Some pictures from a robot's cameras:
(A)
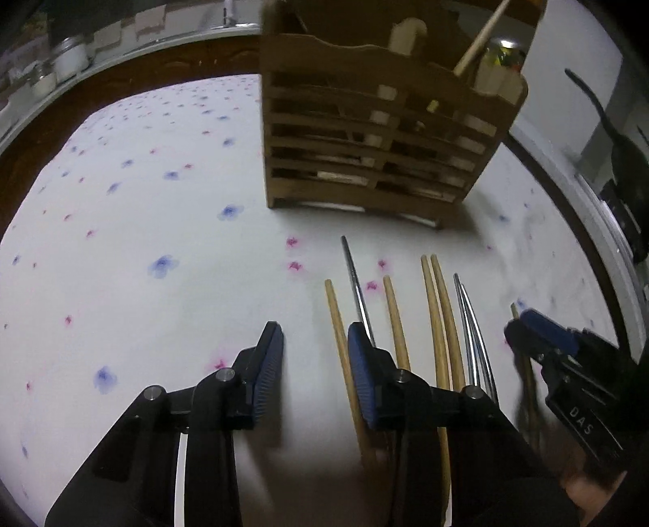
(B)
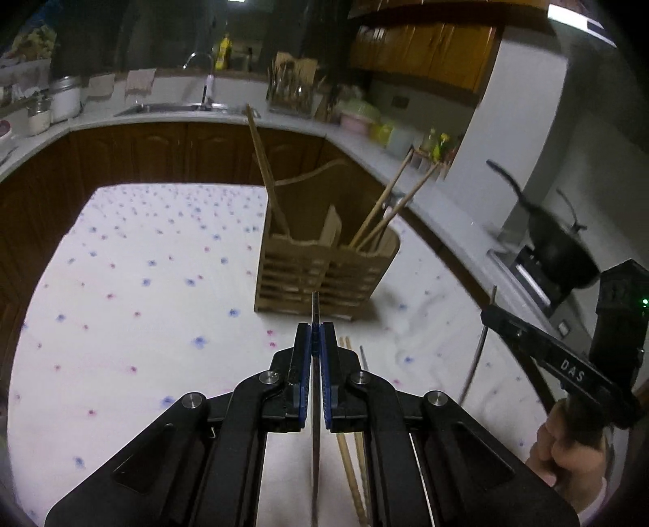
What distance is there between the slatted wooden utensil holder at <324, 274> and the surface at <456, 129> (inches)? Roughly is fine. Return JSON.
{"estimate_in": 51}
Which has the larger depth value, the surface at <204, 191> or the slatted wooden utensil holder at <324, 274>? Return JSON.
{"estimate": "surface at <204, 191>"}
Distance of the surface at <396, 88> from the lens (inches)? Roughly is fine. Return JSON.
{"estimate_in": 55}
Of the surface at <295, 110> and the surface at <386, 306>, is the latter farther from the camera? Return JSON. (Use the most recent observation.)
{"estimate": false}
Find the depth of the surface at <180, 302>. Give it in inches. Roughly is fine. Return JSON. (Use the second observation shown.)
{"estimate_in": 11}
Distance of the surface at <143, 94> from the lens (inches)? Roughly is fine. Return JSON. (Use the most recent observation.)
{"estimate_in": 42}
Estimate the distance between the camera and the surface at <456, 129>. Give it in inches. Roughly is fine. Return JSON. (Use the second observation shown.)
{"estimate_in": 40}
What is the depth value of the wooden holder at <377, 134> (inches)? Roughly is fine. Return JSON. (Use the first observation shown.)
{"estimate_in": 5}
